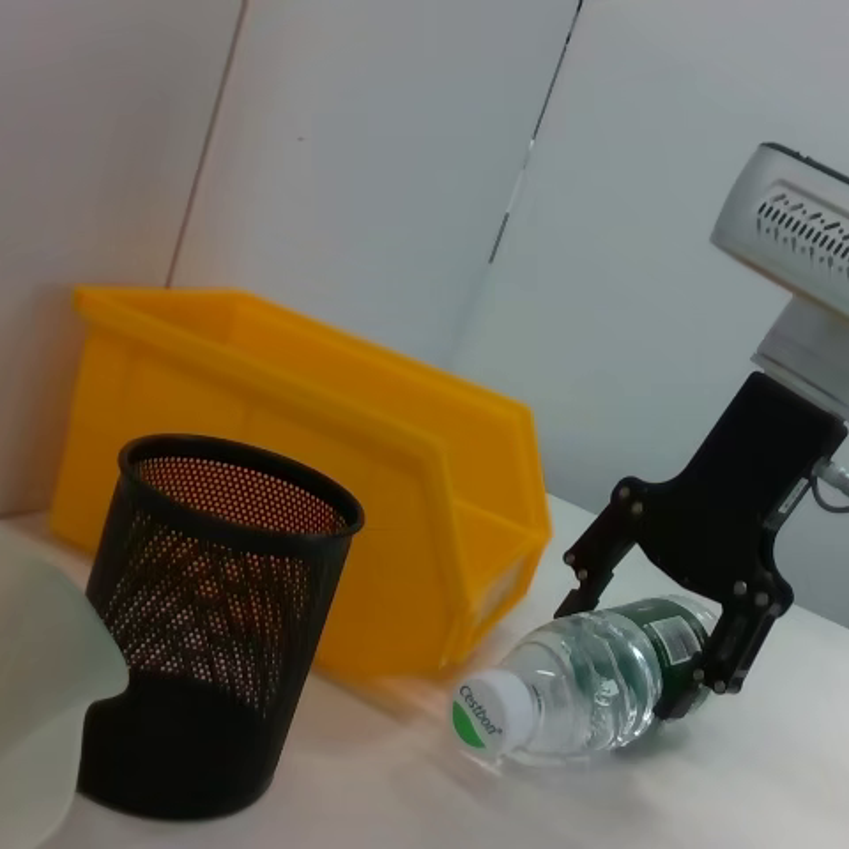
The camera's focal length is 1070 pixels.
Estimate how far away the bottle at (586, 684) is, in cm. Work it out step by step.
True span: about 6.0 cm
Edge pixels: (572, 616), (602, 754)
Span in pixels = sqrt((602 - 572)^2 + (754 - 616)^2) = 141 px
Distance = focal length * true span / span in pixels = 1070 * 6.0 / 141 = 45.5 cm
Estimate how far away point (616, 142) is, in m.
0.868
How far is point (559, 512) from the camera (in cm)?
83.6
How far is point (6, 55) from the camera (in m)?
0.411
